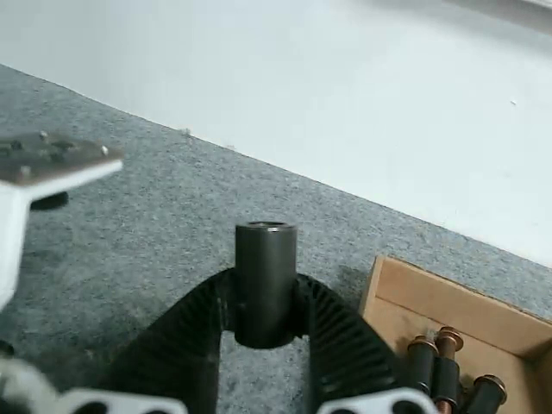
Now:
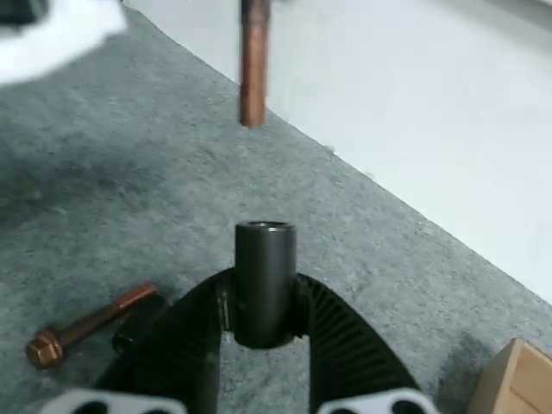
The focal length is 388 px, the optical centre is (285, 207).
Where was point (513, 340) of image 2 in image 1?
[375, 258]
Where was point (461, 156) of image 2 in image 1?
[305, 106]
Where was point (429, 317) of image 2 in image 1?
[307, 263]
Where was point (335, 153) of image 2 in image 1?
[191, 134]
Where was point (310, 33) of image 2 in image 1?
[124, 16]
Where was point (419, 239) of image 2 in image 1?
[289, 194]
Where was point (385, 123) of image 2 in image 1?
[228, 92]
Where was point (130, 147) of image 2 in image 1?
out of view
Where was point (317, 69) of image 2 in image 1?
[144, 52]
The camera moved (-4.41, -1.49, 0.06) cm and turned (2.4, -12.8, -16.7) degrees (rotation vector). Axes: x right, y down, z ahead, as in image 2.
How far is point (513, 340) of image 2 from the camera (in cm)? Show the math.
In image 1: (375, 258)
Lens distortion: small
Corrected for the turn = (375, 258) rotated by (-2.4, 12.8, 16.7) degrees = (450, 318)
Parallax in x = 450 - 513 = -63 px
Pixels from centre = 450 - 285 = 165 px
Depth = (focal length · move right - pixels from centre · move ahead) / parallax = (388 · (-4.41) - 165 · 0.06) / (-63) = (-1711.08 - 9.9) / (-63) = -1720.98 / (-63) = 27.3 cm
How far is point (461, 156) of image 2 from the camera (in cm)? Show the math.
In image 1: (305, 106)
Lens distortion: small
Corrected for the turn = (305, 106) rotated by (-2.4, 12.8, 16.7) degrees = (420, 142)
Parallax in x = 420 - 461 = -41 px
Pixels from centre = 420 - 285 = 135 px
Depth = (focal length · move right - pixels from centre · move ahead) / parallax = (388 · (-4.41) - 135 · 0.06) / (-41) = (-1711.08 - 8.1) / (-41) = -1719.18 / (-41) = 41.9 cm
